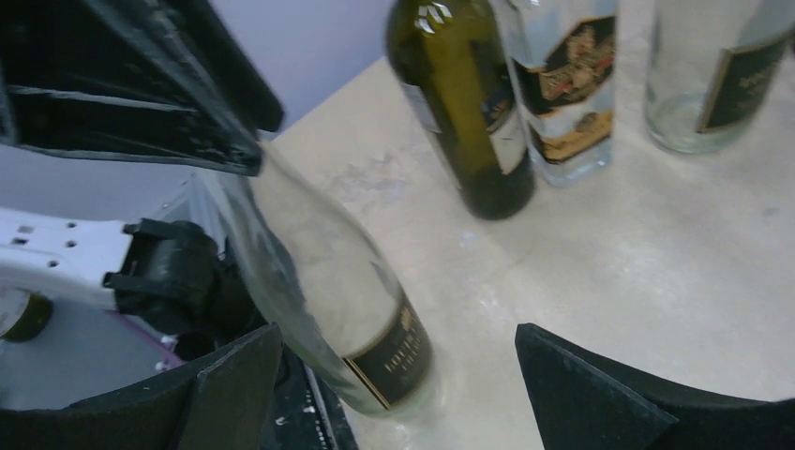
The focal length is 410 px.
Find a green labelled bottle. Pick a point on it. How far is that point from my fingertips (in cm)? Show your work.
Where the fingertips would meet: pixel (398, 330), depth ≈ 14.6 cm
Green labelled bottle: pixel (442, 37), depth ≈ 23.5 cm
Forward = object depth - fingertip depth = 23.5 - 14.6 = 8.9 cm
Right of the fingertips ≈ 2.4 cm
Down from the fingertips ≈ -14.8 cm
Distance = √(forward² + right² + down²) = √(8.9² + 2.4² + (-14.8)²) = 17.4 cm
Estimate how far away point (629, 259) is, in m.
0.325
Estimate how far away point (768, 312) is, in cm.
27.2
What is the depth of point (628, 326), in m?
0.302
